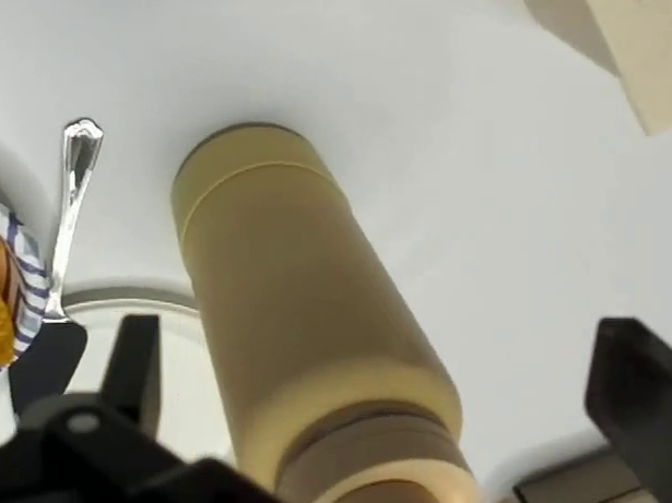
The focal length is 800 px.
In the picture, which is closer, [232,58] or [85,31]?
[85,31]

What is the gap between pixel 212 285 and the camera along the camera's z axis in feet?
1.195

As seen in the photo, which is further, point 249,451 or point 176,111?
point 176,111

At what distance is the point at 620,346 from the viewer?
0.158 m

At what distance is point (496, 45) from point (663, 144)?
14.9 centimetres

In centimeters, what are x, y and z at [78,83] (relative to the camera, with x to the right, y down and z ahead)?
(-13.3, -8.7, 40.0)

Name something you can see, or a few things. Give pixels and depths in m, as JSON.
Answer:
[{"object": "bottle", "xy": [317, 306], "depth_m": 0.318}]

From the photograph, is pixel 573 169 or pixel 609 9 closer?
pixel 609 9

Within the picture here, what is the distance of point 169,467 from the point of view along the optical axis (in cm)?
9.6

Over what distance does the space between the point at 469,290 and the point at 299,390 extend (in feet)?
0.977

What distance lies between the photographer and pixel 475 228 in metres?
0.537

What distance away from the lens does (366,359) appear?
0.296m

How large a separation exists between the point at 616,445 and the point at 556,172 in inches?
15.28

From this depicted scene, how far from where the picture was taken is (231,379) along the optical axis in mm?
325

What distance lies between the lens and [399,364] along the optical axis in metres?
0.298

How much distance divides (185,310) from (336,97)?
0.512 ft

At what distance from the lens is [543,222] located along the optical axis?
55.0cm

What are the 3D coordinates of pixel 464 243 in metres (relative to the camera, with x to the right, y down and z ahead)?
(0.082, -0.005, 0.542)
